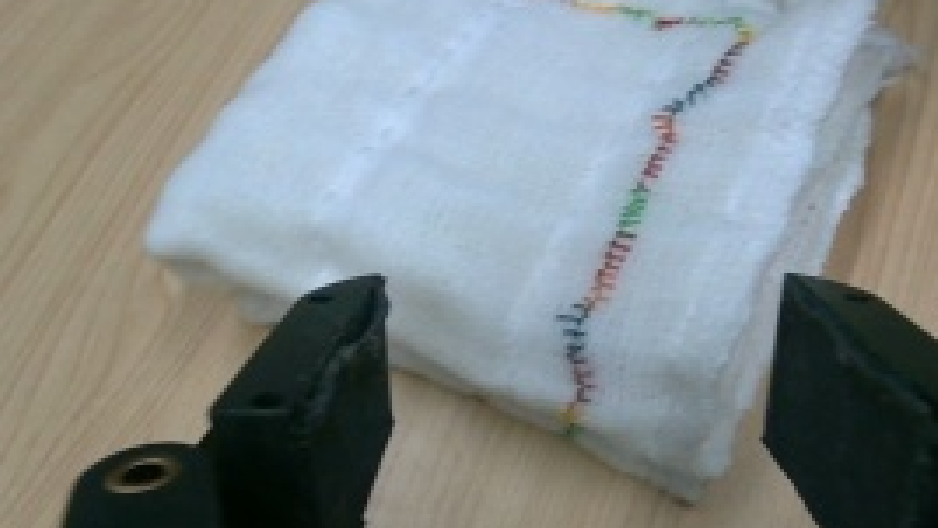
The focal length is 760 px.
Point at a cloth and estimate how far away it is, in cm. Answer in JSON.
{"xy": [544, 131], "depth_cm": 16.6}
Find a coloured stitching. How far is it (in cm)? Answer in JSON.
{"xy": [575, 316], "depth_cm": 14.7}
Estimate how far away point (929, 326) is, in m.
0.164
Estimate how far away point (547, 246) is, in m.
0.153
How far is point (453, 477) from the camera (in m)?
0.166
